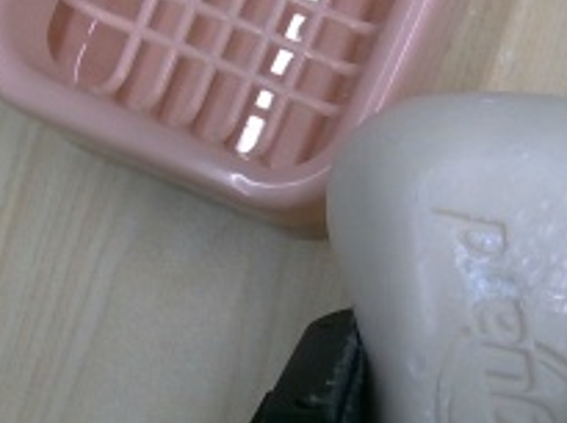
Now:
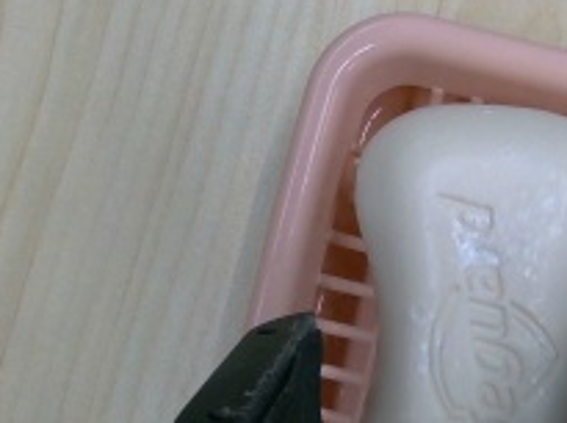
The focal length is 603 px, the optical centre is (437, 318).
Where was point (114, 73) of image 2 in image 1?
out of view
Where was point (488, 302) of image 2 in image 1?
moved
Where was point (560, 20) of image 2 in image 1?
out of view
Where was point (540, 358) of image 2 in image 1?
moved
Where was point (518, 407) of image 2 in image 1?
moved
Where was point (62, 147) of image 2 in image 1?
out of view
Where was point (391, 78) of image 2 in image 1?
out of view
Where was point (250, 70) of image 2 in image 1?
out of view
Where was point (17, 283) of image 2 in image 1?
out of view
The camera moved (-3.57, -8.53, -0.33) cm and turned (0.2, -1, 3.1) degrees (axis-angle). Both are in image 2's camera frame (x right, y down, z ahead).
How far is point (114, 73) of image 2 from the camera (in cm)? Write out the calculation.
In image 1: out of view, so can't triangulate
Estimated depth ≈ 14.7 cm
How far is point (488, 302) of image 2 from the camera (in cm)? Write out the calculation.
In image 1: it moved, so can't triangulate
Estimated depth ≈ 10.5 cm
